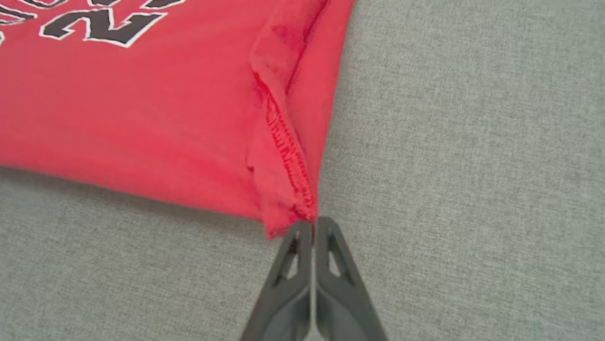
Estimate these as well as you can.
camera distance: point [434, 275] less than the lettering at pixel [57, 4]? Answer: Yes.
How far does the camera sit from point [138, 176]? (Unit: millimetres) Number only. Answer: 176
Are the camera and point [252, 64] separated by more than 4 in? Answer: Yes.
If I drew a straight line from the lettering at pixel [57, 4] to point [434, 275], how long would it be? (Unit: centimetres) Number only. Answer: 30.9
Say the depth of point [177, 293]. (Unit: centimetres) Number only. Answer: 17.9
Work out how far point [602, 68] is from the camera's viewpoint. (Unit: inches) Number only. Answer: 8.2
